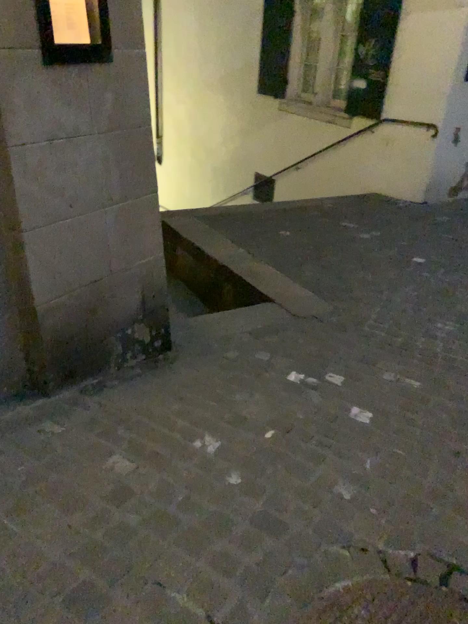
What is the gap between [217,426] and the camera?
220 cm

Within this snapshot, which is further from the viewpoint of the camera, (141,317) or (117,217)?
(141,317)

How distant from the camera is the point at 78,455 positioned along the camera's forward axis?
1875 millimetres

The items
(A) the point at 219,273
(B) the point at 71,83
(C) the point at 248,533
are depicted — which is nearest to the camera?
(C) the point at 248,533

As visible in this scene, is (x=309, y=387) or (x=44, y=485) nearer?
(x=44, y=485)

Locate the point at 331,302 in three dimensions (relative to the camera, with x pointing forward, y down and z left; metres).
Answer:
(3.55, -0.02, -0.67)

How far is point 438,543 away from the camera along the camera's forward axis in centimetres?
173

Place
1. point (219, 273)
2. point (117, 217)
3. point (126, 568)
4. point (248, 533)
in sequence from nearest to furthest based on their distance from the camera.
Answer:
1. point (126, 568)
2. point (248, 533)
3. point (117, 217)
4. point (219, 273)

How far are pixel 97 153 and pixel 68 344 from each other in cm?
80

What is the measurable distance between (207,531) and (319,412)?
915 mm

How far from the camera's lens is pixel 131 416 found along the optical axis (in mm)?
2174

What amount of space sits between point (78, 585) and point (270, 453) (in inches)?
35.0

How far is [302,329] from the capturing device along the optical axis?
3195 mm

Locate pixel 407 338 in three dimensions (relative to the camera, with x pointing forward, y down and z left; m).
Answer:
(3.12, 0.20, -1.04)

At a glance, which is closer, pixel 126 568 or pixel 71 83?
pixel 126 568

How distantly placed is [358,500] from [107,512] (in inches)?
34.7

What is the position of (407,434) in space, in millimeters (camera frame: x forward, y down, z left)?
(2293, 566, -766)

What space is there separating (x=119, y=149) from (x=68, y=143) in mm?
292

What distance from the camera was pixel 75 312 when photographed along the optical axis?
2.22m

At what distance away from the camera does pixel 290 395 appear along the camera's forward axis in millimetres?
2506

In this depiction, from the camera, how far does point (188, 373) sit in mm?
2635

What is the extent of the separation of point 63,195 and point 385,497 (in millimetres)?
1656

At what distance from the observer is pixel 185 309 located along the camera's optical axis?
4.32 metres
